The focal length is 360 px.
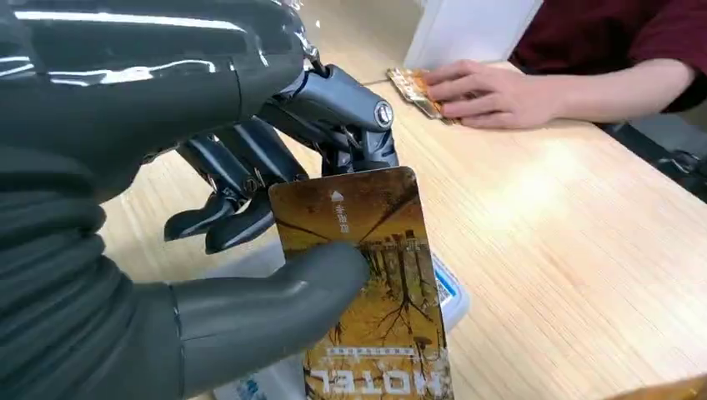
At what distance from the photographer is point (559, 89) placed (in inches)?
13.42

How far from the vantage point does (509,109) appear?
1.072ft

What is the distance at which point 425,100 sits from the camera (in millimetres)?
339

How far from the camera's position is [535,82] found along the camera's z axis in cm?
33.7

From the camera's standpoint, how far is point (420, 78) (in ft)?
1.174
